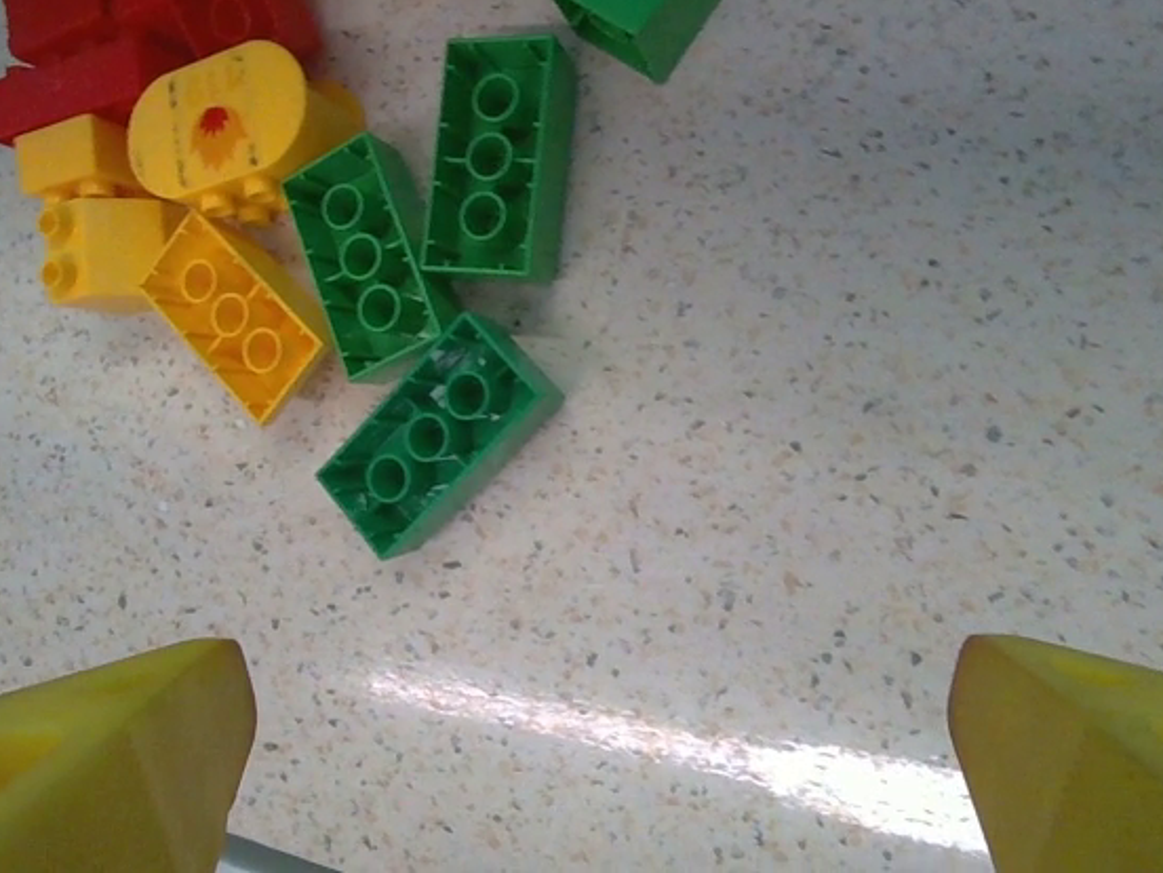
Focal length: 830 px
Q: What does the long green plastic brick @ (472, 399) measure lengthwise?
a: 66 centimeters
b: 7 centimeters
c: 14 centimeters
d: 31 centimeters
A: b: 7 centimeters
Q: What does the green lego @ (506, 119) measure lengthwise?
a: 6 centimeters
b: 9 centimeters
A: a: 6 centimeters
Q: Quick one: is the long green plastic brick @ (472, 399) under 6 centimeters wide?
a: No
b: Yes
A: b: Yes
